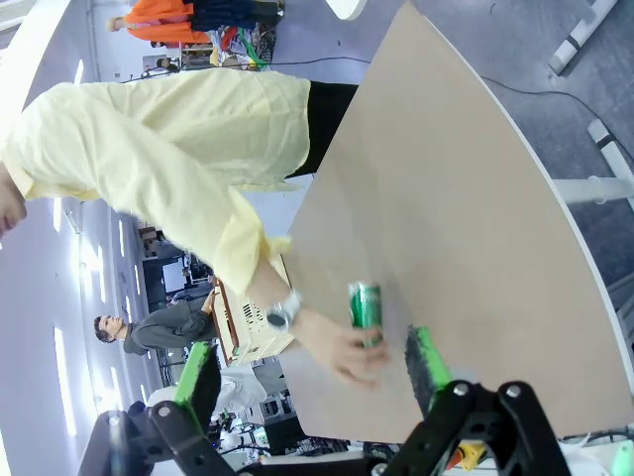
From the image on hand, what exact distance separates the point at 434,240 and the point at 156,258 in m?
5.48

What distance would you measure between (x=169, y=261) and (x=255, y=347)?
15.842 feet

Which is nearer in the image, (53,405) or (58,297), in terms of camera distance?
(53,405)

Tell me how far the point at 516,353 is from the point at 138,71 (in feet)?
20.56

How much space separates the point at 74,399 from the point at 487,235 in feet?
12.27

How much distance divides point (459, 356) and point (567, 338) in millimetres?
180

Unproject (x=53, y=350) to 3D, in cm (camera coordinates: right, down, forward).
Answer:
(-242.1, 97.2, 256.2)

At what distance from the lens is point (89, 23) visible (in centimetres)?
396.1

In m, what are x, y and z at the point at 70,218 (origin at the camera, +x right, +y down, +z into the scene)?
(-2.977, -0.323, 3.609)

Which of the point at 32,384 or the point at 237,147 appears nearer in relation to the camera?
the point at 237,147

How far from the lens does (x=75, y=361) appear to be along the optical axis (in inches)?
118.10

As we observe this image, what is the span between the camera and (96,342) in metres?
3.85

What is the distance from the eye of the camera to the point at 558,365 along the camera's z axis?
0.31 meters

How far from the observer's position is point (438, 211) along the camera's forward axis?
1.504 feet

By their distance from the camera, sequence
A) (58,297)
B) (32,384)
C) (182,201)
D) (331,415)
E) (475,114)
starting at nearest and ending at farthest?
(475,114) → (182,201) → (331,415) → (32,384) → (58,297)

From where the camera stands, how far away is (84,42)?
391.9 centimetres

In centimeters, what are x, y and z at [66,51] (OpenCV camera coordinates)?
(-319.9, -249.2, 327.4)

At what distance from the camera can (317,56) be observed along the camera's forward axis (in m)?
2.24

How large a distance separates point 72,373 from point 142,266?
2578 millimetres

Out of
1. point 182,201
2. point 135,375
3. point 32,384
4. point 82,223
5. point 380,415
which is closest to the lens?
point 182,201

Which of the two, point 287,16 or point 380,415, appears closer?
point 380,415

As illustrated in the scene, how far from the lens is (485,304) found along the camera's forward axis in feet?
1.32

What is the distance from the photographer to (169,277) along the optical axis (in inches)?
210.09
